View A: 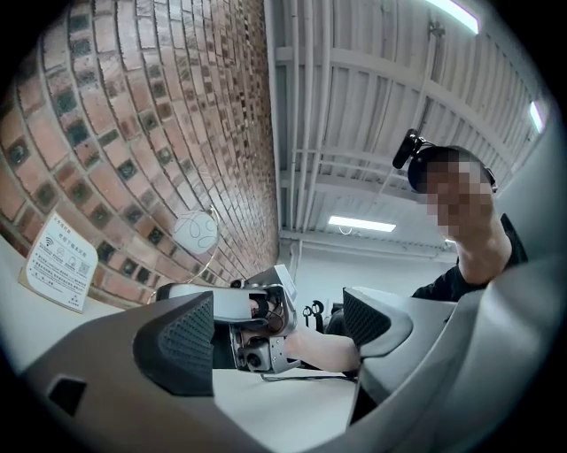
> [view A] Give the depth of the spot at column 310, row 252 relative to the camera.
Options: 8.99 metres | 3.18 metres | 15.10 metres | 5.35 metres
3.18 metres
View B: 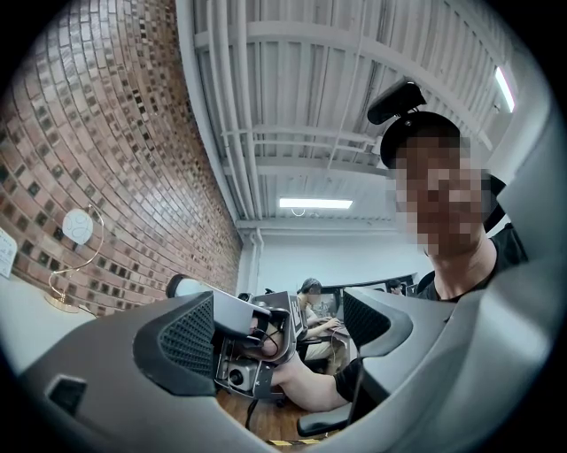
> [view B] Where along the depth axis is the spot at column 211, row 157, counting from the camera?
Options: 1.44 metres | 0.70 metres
1.44 metres
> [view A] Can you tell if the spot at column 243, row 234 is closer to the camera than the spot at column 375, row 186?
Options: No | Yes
Yes
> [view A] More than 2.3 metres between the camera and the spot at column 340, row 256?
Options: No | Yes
Yes
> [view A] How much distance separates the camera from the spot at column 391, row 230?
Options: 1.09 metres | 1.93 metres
1.93 metres
